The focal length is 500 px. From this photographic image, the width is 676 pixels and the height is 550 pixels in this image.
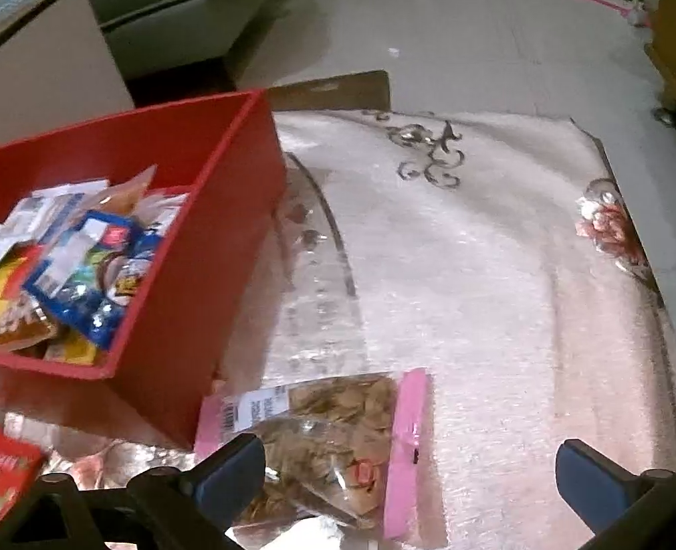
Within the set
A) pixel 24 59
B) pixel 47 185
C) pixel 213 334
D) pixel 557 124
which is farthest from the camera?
pixel 24 59

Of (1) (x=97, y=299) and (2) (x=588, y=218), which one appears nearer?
(1) (x=97, y=299)

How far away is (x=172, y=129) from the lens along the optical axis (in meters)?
0.305

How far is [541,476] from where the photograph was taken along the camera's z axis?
0.578ft

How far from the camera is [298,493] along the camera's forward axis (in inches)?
6.60

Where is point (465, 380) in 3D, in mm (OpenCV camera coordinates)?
(55, 46, 211)

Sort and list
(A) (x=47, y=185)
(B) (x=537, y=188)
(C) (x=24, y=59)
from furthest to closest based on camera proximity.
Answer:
(C) (x=24, y=59) → (A) (x=47, y=185) → (B) (x=537, y=188)

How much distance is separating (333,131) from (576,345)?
9.08 inches

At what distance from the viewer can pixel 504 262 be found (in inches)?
9.73

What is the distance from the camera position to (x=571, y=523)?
0.529 feet

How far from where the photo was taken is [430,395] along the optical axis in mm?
210

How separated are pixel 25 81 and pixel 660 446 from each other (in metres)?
0.787

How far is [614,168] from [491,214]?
0.541m

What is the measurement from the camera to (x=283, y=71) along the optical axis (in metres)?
1.060

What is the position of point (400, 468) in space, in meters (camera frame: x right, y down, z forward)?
(0.022, 0.072, 0.175)

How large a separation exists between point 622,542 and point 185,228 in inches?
7.76

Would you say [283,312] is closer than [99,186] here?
Yes

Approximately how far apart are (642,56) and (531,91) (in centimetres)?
34.2

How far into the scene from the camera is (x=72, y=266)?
0.734 feet

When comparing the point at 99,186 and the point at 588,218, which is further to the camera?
the point at 99,186

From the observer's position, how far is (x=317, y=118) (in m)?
0.372

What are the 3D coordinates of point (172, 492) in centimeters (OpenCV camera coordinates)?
(-3.2, 3.9, 8.4)
